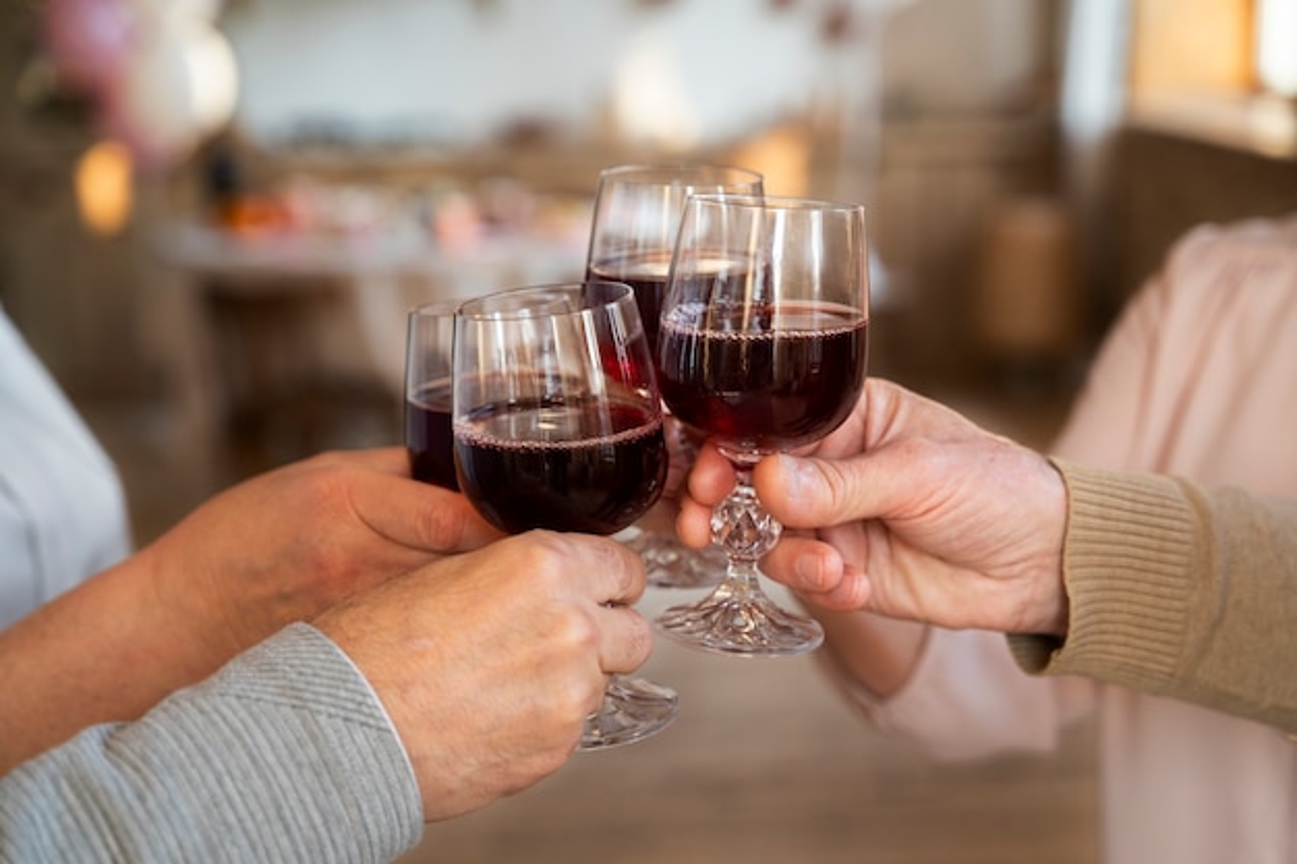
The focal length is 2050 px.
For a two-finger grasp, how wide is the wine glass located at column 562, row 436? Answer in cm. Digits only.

6.9

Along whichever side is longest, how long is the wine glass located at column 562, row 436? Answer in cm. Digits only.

15.4

